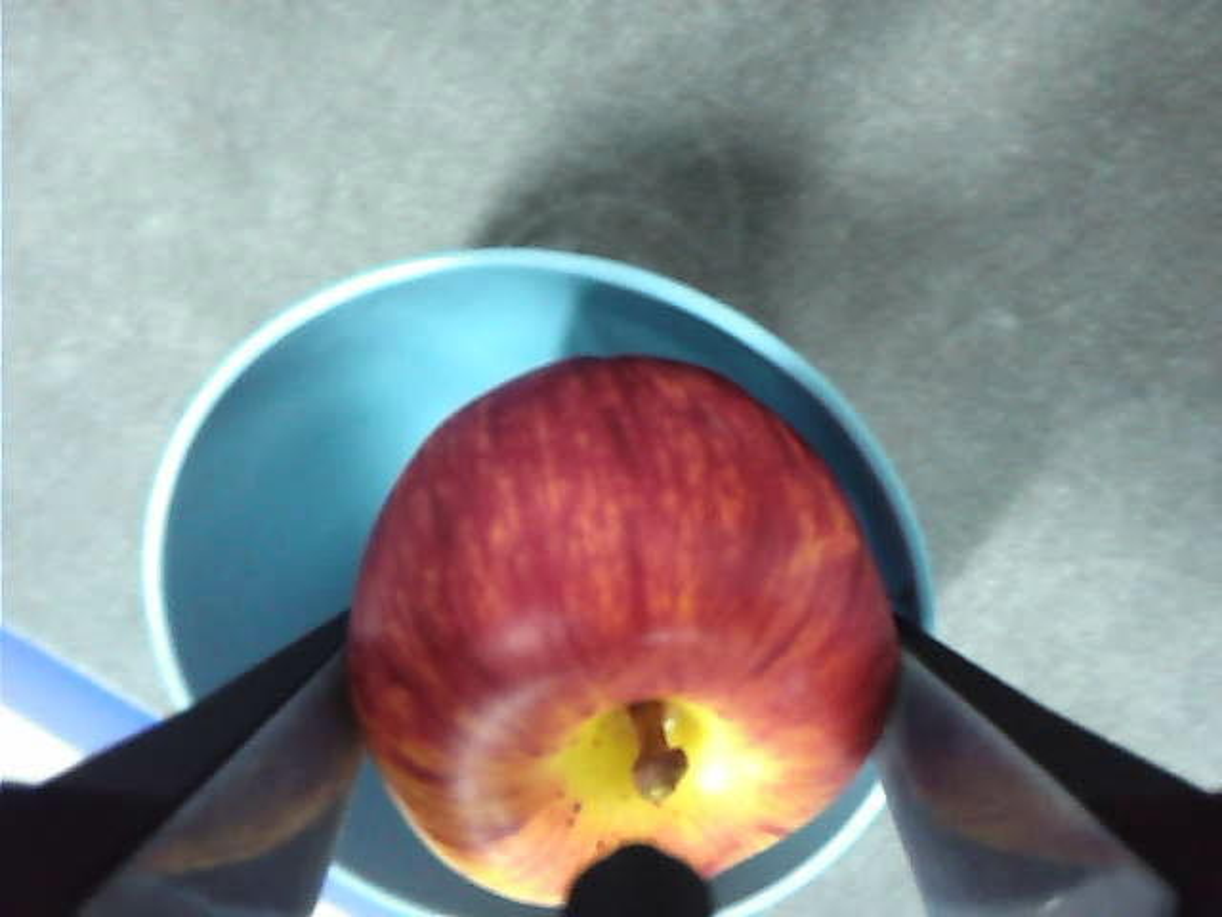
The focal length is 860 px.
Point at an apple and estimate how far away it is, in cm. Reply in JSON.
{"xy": [621, 640], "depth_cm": 8.8}
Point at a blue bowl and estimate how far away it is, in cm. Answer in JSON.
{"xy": [287, 457], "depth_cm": 15.8}
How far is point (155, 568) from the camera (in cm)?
13.5
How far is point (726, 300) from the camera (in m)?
0.17
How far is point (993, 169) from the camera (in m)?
0.15
